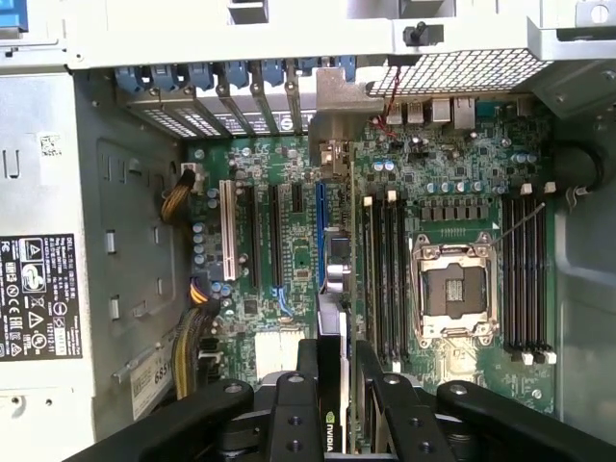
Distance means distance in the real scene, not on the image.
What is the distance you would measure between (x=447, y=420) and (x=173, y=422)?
71 millimetres

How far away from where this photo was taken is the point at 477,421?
0.100 m

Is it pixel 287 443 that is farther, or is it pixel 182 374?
pixel 182 374

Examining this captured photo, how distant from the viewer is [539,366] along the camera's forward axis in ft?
1.109

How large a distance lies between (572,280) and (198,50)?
13.10 inches

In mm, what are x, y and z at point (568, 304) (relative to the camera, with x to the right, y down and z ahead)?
(223, 60, 322)

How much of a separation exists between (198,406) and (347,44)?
16.4 cm

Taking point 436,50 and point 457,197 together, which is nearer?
point 436,50

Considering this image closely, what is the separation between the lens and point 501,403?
0.332 ft

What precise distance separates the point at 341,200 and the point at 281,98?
0.389 ft

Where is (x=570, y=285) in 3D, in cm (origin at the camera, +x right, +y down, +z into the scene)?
(22.3, 4.3, 32.1)

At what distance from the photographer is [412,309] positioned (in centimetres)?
33.7

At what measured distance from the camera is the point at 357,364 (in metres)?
0.142

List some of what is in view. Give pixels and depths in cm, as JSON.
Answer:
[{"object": "socket", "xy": [452, 288], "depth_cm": 33.5}, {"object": "gpu", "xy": [331, 427], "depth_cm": 15.6}]

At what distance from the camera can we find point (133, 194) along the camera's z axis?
0.246m

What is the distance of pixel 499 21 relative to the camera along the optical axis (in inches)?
7.04

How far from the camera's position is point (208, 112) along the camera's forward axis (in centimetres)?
25.2

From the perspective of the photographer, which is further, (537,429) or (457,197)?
(457,197)
